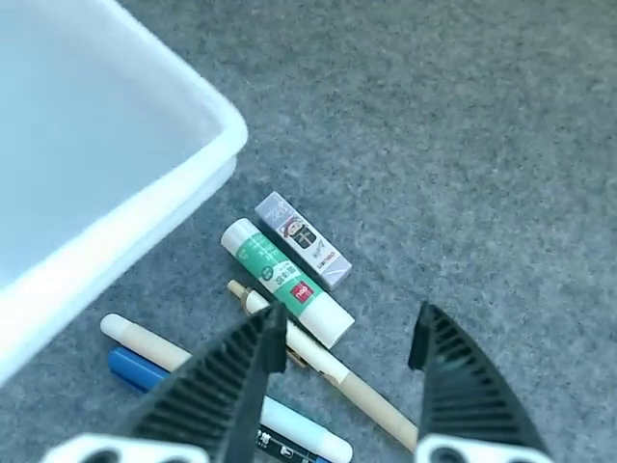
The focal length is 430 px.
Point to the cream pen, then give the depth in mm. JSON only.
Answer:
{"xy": [336, 382], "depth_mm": 212}

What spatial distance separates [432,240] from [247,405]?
0.171 meters

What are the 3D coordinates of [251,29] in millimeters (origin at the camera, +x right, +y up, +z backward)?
(-46, 136, -294)

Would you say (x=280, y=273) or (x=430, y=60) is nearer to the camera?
(x=280, y=273)

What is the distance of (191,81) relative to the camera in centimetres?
17.8

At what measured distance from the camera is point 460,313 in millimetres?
229

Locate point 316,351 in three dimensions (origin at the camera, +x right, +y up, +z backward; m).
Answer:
(-0.001, -0.059, -0.216)

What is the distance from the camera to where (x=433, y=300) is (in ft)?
0.760

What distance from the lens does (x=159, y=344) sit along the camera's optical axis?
0.222m

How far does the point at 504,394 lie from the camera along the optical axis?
89 millimetres

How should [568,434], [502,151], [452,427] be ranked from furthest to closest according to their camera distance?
1. [502,151]
2. [568,434]
3. [452,427]

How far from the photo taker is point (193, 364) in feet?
0.318

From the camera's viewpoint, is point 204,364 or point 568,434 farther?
point 568,434

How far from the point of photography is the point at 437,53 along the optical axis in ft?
0.930

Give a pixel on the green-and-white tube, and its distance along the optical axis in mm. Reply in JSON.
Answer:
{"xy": [285, 282], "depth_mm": 219}

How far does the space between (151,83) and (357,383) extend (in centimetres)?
16.5

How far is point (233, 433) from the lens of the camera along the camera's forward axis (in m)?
0.084

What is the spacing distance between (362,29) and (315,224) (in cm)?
14.1

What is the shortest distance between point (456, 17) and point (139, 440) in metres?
0.307
